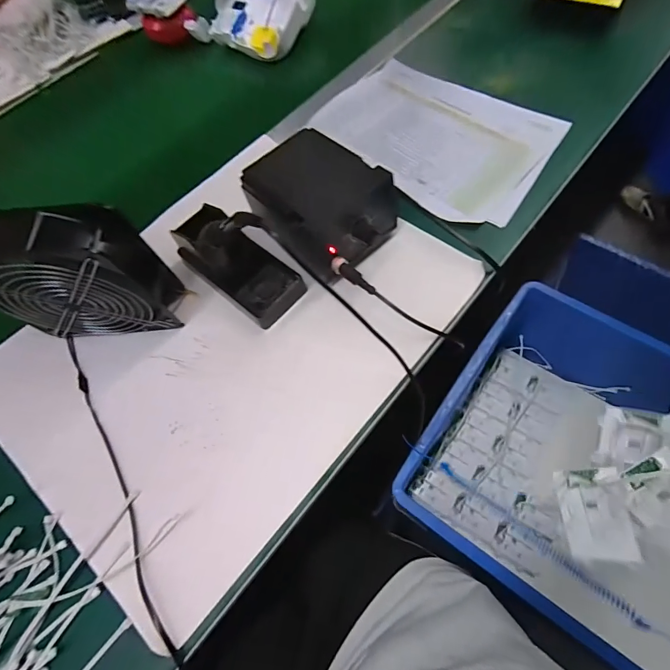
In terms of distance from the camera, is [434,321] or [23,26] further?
[23,26]

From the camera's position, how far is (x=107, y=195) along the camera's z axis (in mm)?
807

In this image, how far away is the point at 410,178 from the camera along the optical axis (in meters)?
0.50

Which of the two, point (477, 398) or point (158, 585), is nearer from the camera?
point (158, 585)

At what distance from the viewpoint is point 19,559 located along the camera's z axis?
376 mm

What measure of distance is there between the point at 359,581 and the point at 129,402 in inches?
13.33

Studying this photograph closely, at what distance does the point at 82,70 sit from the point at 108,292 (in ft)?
1.87

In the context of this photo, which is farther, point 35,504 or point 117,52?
point 117,52

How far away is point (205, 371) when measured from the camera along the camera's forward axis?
439 millimetres

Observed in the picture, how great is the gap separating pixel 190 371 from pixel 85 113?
59.4 cm

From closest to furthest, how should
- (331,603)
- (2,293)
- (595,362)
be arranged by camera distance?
(2,293) → (331,603) → (595,362)

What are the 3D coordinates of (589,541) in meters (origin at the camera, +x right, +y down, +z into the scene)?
(0.241, 0.195, 0.346)

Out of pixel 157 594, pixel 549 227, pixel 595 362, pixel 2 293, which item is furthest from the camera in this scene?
pixel 549 227

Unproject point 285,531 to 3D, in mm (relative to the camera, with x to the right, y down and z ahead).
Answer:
(-43, 180, 359)

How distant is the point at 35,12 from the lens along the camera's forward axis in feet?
2.36

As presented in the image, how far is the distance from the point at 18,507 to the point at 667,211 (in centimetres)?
159.4

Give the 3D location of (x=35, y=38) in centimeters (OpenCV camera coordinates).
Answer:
(-48.9, -48.7, 70.1)

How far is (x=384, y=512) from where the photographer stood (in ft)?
1.65

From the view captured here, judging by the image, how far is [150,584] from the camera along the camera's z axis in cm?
35.1

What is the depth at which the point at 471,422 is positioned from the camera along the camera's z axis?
2.415 ft

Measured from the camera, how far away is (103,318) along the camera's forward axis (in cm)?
42.6

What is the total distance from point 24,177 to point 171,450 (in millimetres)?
632

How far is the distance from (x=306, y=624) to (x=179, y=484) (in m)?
0.23
